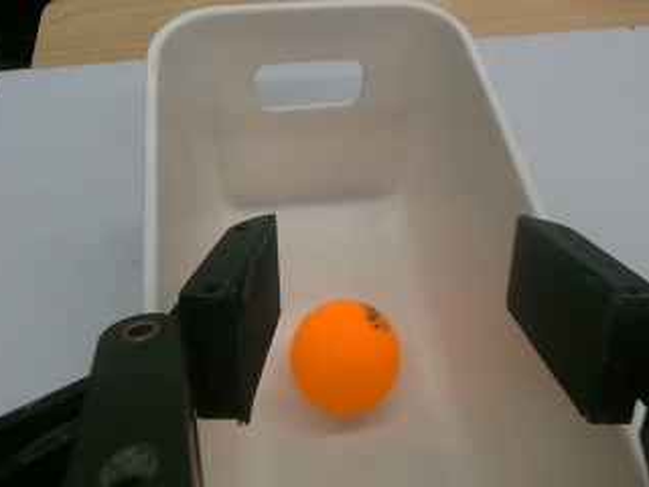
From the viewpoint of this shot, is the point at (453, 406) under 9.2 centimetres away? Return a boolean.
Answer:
False
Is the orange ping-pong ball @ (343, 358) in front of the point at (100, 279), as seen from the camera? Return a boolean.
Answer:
True
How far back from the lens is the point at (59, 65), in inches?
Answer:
11.6
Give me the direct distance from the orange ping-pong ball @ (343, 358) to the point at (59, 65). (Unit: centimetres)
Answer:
27.4
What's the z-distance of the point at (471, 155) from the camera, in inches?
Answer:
5.5
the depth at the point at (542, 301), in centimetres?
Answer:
8.4
